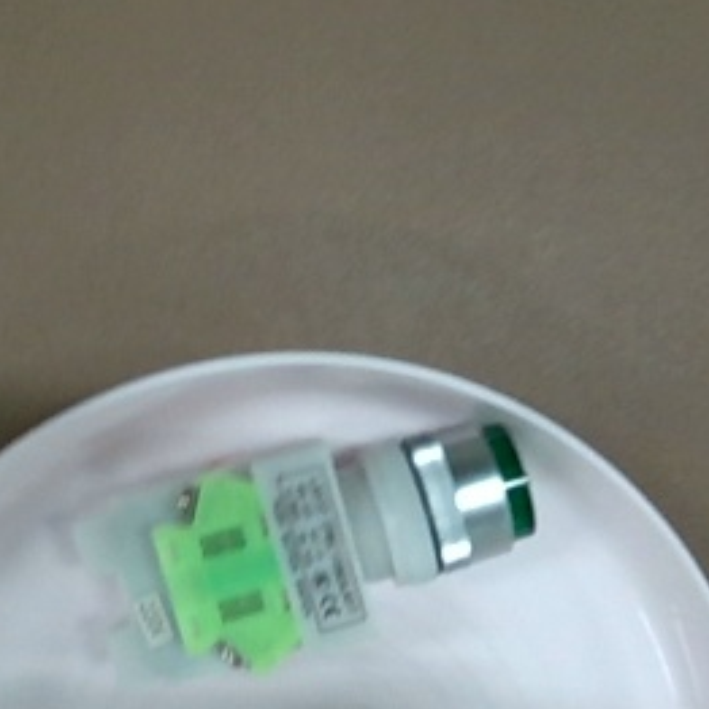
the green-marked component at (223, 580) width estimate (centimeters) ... 2
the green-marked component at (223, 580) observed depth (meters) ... 0.18
